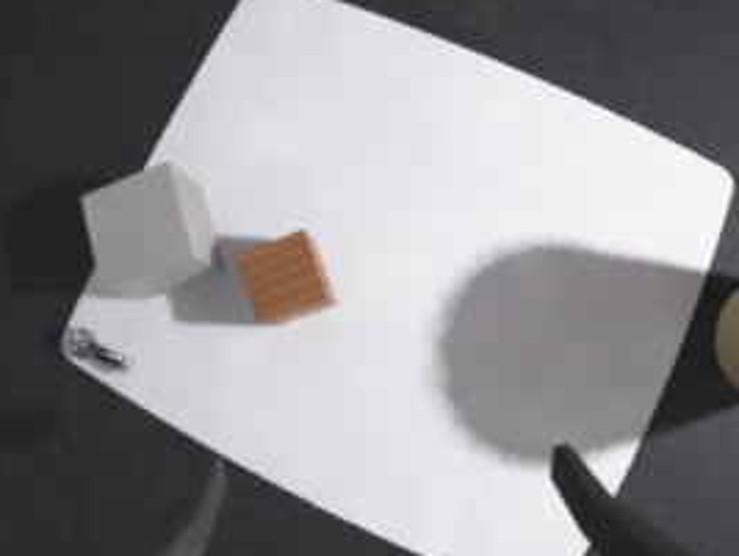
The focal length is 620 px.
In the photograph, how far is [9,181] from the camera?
0.306m

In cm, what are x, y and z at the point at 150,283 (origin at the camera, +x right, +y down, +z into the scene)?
(-9.6, 0.3, 26.1)

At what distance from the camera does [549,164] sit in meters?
0.282

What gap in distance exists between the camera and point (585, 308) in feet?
0.897

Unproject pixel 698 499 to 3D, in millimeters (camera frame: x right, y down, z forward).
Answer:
(159, 109, 258)

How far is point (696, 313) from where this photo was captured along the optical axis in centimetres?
26.9

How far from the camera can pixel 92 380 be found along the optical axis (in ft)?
0.945

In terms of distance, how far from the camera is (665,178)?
0.909 ft

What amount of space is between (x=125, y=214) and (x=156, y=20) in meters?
0.132

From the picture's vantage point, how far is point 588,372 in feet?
0.886

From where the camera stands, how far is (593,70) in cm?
28.7
